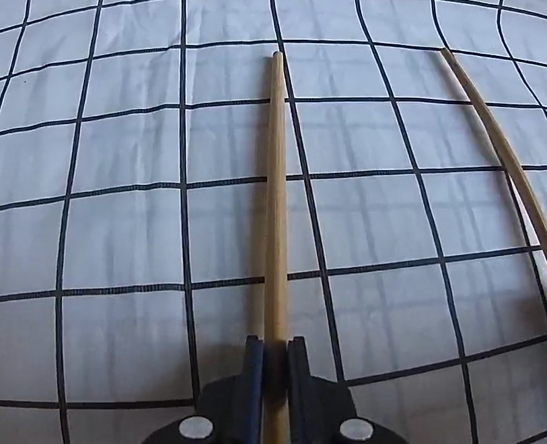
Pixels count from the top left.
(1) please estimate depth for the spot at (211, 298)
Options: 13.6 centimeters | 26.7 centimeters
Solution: 13.6 centimeters
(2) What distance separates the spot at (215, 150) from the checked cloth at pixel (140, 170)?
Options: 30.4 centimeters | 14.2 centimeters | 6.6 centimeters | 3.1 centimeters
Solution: 3.1 centimeters
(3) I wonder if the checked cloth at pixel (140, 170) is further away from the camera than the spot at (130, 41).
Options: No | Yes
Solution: No
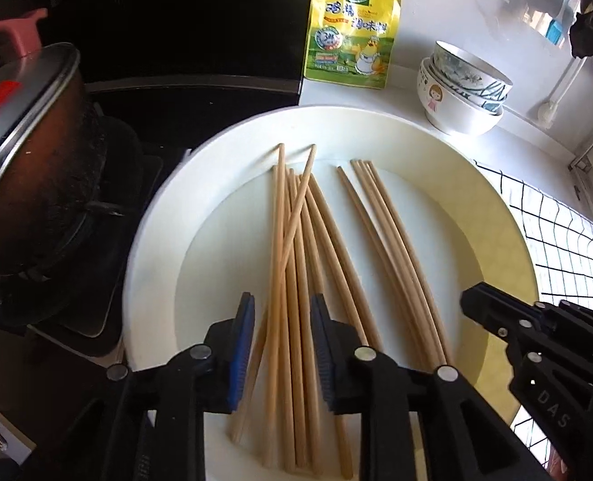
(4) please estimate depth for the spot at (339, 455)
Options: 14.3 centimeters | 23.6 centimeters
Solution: 14.3 centimeters
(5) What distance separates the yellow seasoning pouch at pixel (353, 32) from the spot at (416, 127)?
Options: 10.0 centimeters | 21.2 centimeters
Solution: 21.2 centimeters
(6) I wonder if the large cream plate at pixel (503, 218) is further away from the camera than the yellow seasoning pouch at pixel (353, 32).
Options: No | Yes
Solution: No
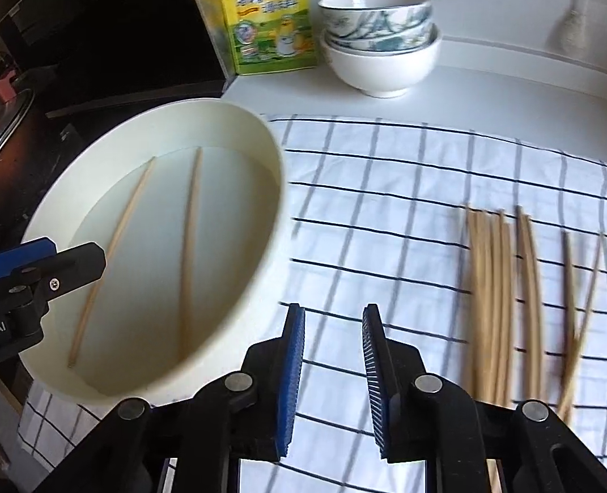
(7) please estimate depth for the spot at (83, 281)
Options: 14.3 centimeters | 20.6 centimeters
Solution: 14.3 centimeters
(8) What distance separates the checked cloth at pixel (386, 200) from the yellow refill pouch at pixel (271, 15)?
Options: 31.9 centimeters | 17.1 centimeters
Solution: 31.9 centimeters
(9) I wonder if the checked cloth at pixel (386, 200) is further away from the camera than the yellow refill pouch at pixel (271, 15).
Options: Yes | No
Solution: No
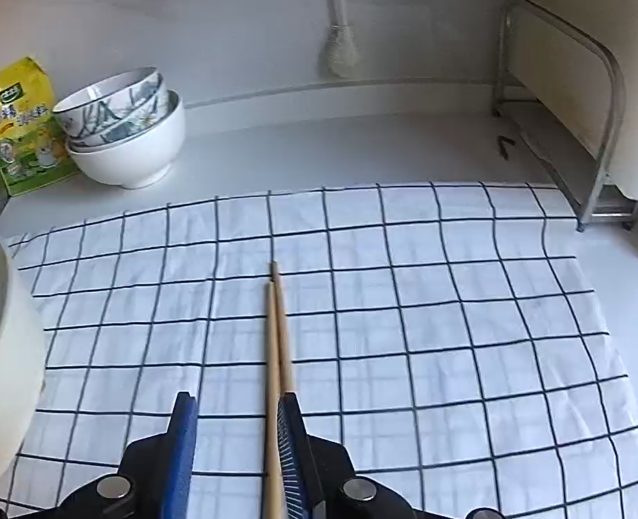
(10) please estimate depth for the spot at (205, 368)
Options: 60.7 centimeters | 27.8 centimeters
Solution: 27.8 centimeters
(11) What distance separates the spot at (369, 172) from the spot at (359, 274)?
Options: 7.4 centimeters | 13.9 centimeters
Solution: 13.9 centimeters
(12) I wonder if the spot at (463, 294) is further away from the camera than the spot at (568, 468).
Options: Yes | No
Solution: Yes
